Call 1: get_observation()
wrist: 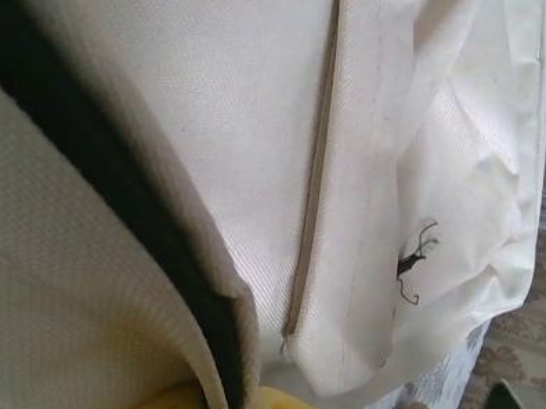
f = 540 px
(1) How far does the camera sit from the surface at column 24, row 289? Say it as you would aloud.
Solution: Three inches.
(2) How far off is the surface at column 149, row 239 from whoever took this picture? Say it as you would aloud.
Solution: Three inches.
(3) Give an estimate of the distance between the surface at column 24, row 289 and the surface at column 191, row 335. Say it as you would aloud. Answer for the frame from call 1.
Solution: One inch.
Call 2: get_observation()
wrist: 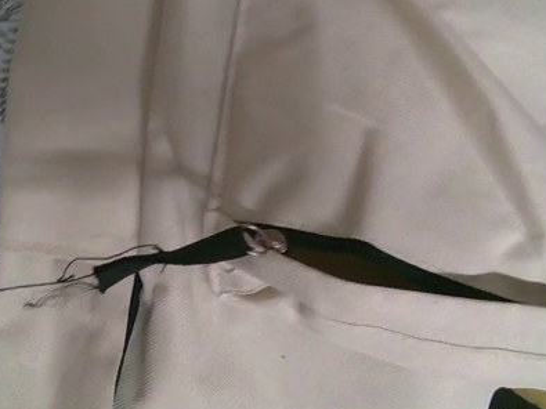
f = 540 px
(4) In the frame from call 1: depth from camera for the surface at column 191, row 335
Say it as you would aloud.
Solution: Three inches.
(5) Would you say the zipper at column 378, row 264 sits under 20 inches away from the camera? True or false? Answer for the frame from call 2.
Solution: True.
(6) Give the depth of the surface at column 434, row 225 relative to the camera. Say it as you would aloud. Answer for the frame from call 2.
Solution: Eight inches.
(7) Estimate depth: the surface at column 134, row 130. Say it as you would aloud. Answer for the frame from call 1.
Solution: Three inches.
